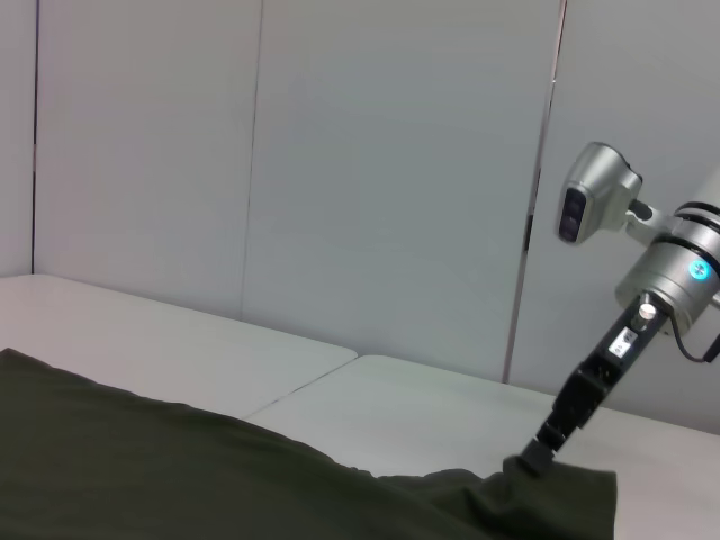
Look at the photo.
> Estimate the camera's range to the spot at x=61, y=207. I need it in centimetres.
107.1 centimetres
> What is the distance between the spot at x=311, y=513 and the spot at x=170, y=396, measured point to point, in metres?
0.243 metres
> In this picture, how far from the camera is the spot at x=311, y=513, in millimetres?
479 millimetres
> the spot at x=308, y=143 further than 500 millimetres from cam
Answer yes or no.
yes
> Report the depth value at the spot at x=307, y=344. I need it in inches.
35.0 inches
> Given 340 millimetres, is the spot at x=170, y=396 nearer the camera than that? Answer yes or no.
no
